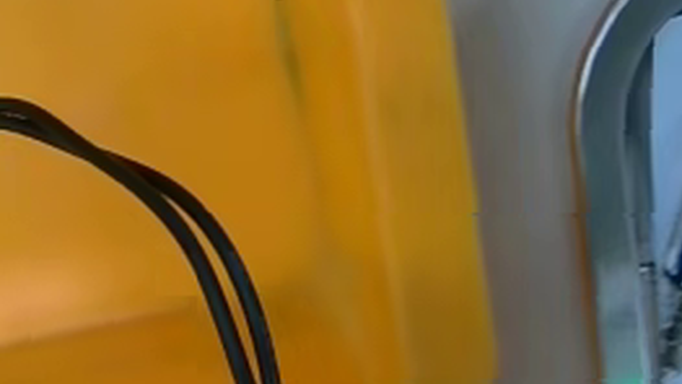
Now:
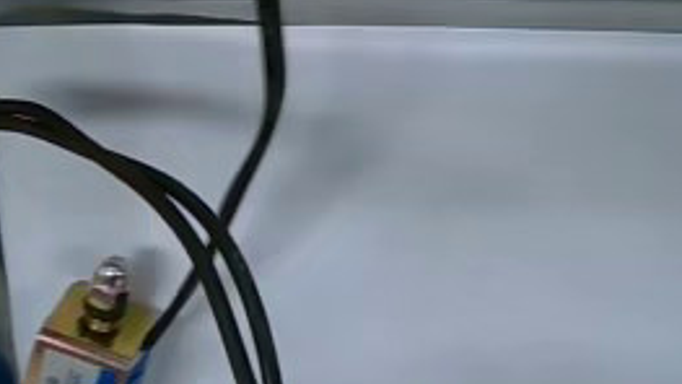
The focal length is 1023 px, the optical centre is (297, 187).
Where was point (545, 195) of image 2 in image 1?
out of view
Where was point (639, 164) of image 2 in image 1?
out of view
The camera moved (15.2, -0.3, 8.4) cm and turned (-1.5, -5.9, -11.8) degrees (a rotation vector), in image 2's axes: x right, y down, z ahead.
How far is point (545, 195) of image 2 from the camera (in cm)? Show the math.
In image 1: out of view, so can't triangulate
Depth: about 13.9 cm
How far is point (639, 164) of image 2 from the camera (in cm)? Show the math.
In image 1: out of view, so can't triangulate
Depth: about 13.7 cm
